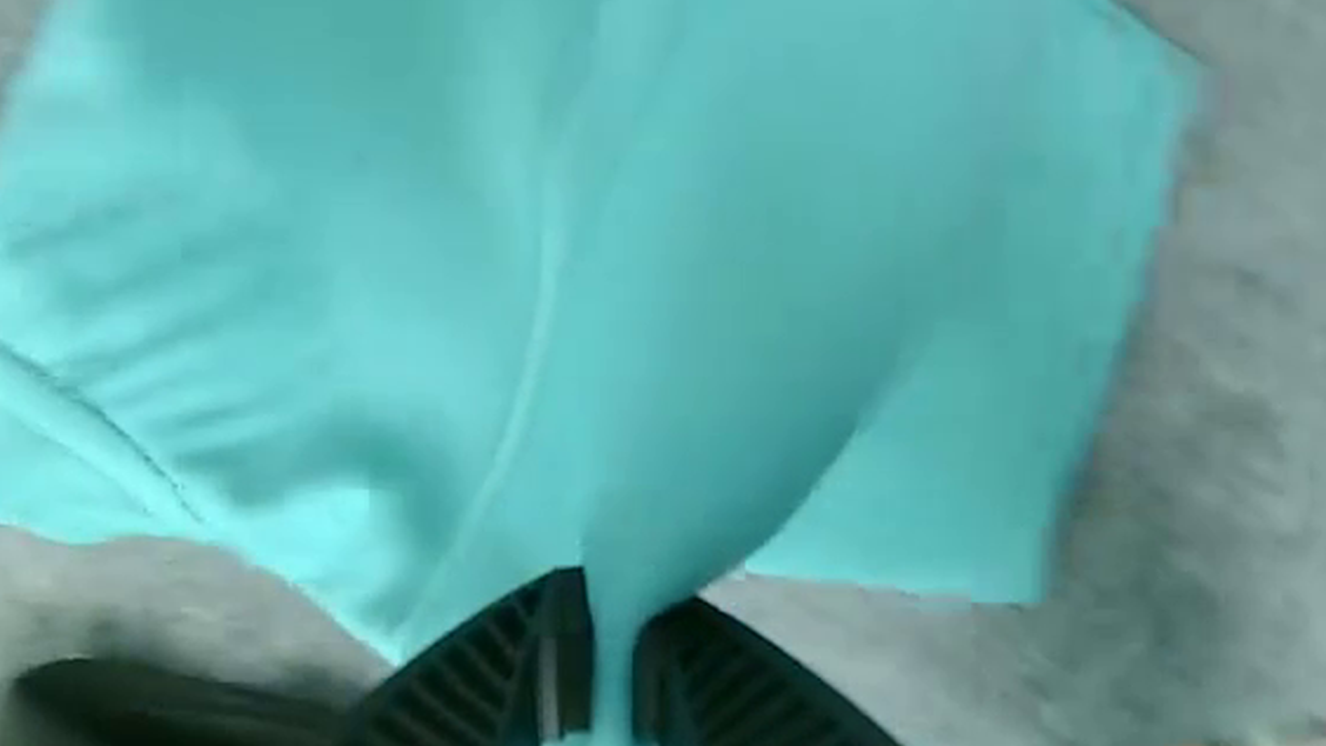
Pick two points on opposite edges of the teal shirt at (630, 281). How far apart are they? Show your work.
Actual size ≈ 21.3 cm
Opposite edges: (5, 107), (1097, 412)
Size in the image = √((1097 − 5)² + (412 − 107)²) = 1134 px
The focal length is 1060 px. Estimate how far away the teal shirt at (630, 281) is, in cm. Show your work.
Depth = focal length × actual size ÷ size in the image = 1060 × 21.3 ÷ 1134 = 19.9 cm
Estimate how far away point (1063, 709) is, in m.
0.234
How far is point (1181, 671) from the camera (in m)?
0.229
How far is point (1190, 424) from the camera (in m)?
0.212
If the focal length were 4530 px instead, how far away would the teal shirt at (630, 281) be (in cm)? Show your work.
Depth = focal length × actual size ÷ size in the image = 4530 × 21.3 ÷ 1134 = 85.1 cm
